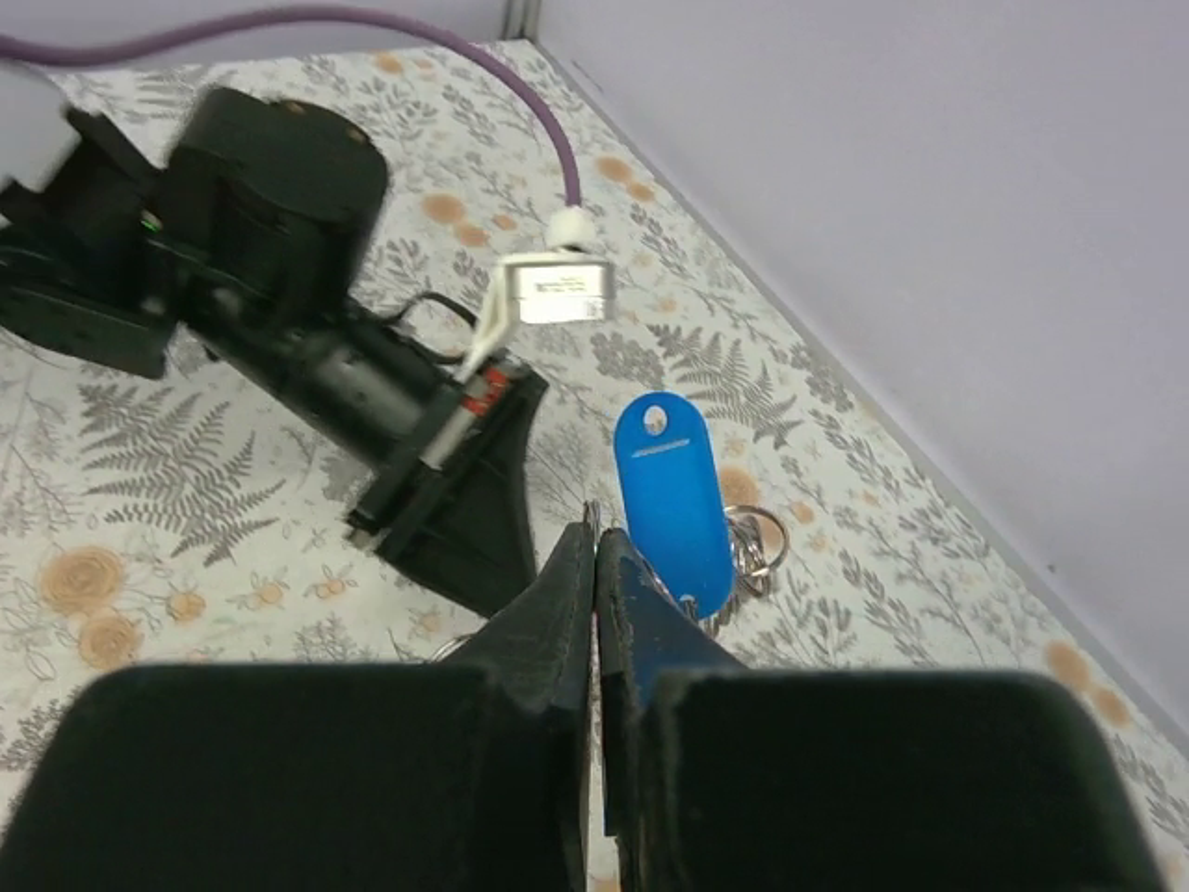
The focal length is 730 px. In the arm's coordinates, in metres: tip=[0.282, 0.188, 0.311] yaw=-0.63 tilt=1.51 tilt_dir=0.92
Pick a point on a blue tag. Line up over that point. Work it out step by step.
Blue tag: pixel (662, 437)
Going straight down, the gripper lands at: (450, 813)
Error right in the picture ≈ 0.009 m
Error up in the picture ≈ 0.018 m
Picture right, in the arm's axes = (cos(yaw), sin(yaw)) = (cos(-0.63), sin(-0.63)) = (0.808, -0.589)
Picture up, in the arm's axes = (-sin(yaw), cos(yaw)) = (0.589, 0.808)
Move = error right * picture right + error up * picture up = 0.009 * (0.808, -0.589) + 0.018 * (0.589, 0.808) = (0.018, 0.009) m
Target = tip + move = (0.282, 0.188) + (0.018, 0.009) = (0.300, 0.197) m
Distance to move = sqrt(0.018^2 + 0.009^2) = 0.02012 m
Lined up to begin with (within 0.02 m)? 0.02012 >= 0.02, so no
